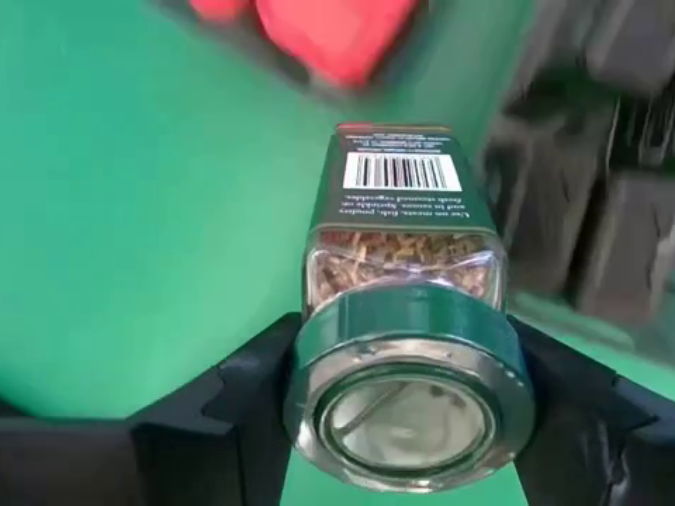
- What's the z-distance of point (x=176, y=197) from the camera?
- 28.1 centimetres
- Point (x=76, y=217) — depth?
- 29.4 centimetres
- Give me the depth of point (x=75, y=271).
- 30.3 centimetres
- is the camera less than 60 centimetres away from point (x=11, y=271)
(yes/no)
- yes
- What depth does the camera see point (x=249, y=451) at?
- 6.6 centimetres
